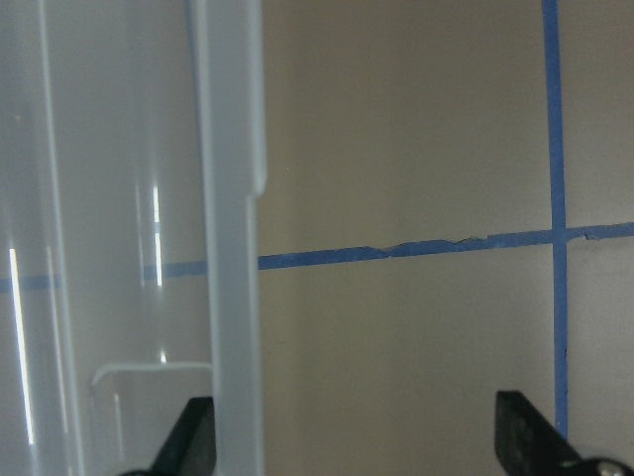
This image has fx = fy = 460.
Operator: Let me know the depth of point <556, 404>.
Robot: 346 mm
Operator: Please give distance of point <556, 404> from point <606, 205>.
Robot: 153 mm
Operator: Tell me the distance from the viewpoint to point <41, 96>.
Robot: 309 mm
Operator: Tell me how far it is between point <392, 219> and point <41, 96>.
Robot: 255 mm
